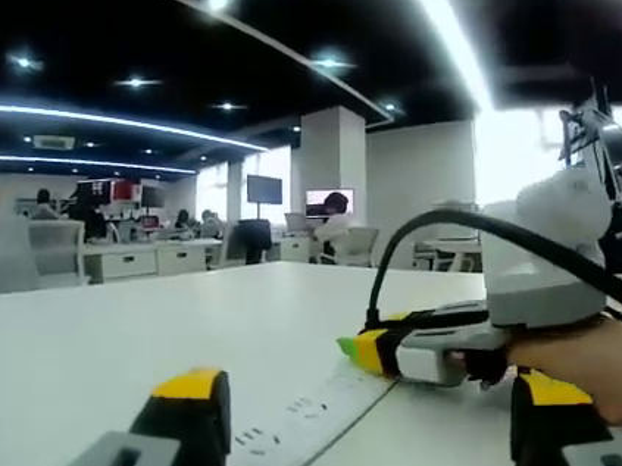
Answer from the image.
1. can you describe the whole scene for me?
it's an office with a dark ceiling, bright strip lights and several people sitting at desks in the background. a big white table fills the front, with black and yellow gripper parts close to the camera. on the right there's another device with a black cable and a person's hand by it.
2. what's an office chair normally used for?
sitting at a desk
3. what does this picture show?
a wide view across a white table in an open office, with gripper fingers in the foreground and people at desks behind.
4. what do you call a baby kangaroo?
a joey
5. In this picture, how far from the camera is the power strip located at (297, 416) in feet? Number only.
0.6
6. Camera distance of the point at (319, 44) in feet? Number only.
10.1
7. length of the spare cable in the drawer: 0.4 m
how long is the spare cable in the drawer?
the spare cable is 0.4 m long.
